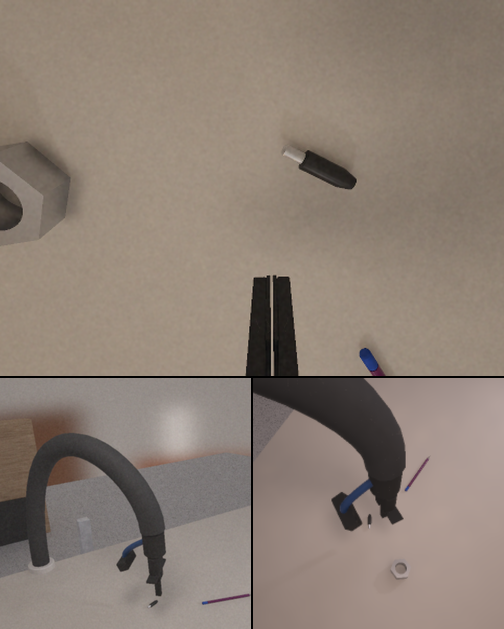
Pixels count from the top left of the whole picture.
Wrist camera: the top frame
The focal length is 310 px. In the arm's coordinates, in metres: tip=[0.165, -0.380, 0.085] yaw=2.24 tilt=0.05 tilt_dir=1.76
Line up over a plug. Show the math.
Plug: pixel (320, 167)
Spot straight below the gripper: (266, 213)
Gap right in the picture: about 0.025 m
Gap up in the picture: about 0.028 m
Picture right, in the arm's axes = (cos(yaw), sin(yaw)) = (cos(2.24), sin(2.24)) = (-0.620, 0.784)
Picture up, in the arm's axes = (-sin(yaw), cos(yaw)) = (-0.784, -0.620)
Move = gap right * picture right + gap up * picture up = 0.025 * (-0.620, 0.784) + 0.028 * (-0.784, -0.620) = (-0.037, 0.002) m
New position = tip + move = (0.165, -0.380) + (-0.037, 0.002) = (0.128, -0.378) m
Distance to move = sqrt((-0.037)^2 + 0.002^2) = 0.037 m
Lined up to begin with (within 0.02 m)? 0.037 >= 0.02, so no
